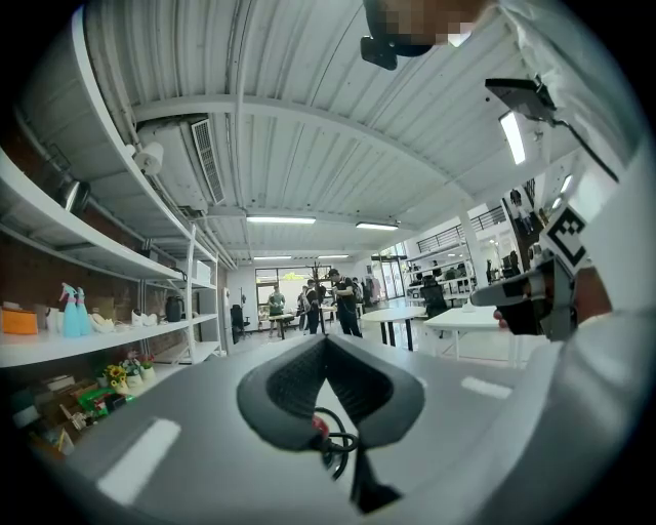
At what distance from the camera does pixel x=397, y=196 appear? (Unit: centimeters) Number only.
280.6

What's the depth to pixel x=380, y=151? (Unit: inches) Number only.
68.5

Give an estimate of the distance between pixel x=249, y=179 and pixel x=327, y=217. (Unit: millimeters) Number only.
1657

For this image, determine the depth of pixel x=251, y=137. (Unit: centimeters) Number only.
133.2

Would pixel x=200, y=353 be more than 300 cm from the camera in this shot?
no

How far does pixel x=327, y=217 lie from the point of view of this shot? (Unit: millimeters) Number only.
3130

